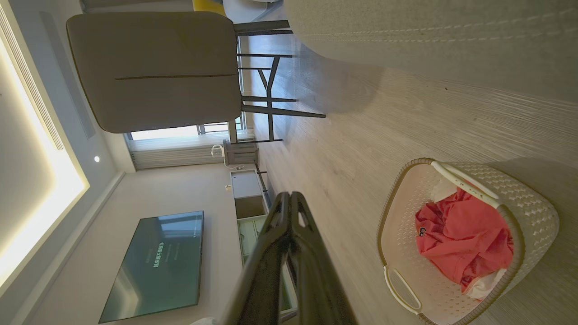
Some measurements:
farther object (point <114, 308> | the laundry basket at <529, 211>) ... point <114, 308>
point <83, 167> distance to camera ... 2.72 metres
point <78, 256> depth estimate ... 2.11 metres
